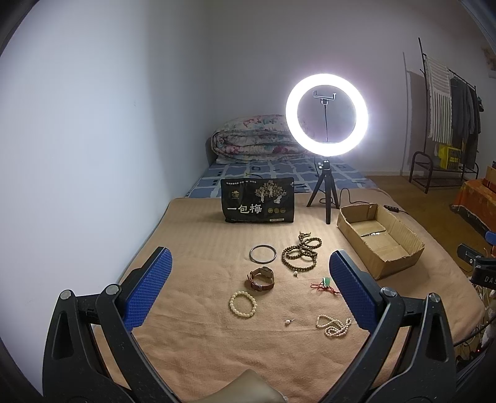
Before I do anything, I need to know how wide the black snack bag at (248,199) is. I need it in centimetres.
14.3
Camera distance of the tan blanket at (198,346)? I need it in centimetres.
26.1
Between the black snack bag at (248,199) and the brown-strapped watch at (264,270), which is further from where the shot was taken?
black snack bag
How far are the tan blanket at (198,346) and the black snack bag at (248,199) from each other? I need it in centimetres.
45.5
I'm curious how long the black snack bag at (248,199) is. I need it in centimetres.
23.6
